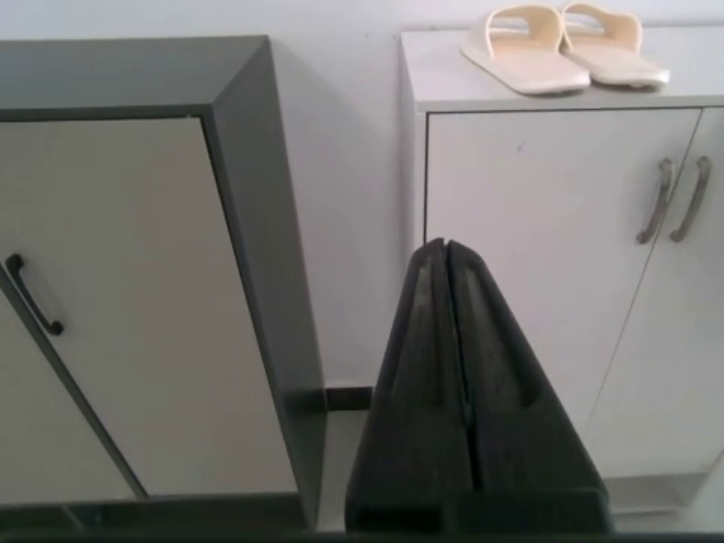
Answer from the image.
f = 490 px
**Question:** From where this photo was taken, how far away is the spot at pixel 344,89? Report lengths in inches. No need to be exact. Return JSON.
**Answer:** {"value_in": 26}

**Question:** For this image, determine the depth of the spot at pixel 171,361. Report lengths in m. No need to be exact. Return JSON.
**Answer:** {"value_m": 0.57}

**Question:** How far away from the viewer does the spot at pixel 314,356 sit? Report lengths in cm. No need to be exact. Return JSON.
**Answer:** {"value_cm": 82}

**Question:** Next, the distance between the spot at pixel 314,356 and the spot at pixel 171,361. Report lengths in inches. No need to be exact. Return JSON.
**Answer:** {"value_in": 11}

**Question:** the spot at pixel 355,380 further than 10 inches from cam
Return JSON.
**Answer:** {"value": true}

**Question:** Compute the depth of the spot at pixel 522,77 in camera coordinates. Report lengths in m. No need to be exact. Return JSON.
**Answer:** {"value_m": 0.42}

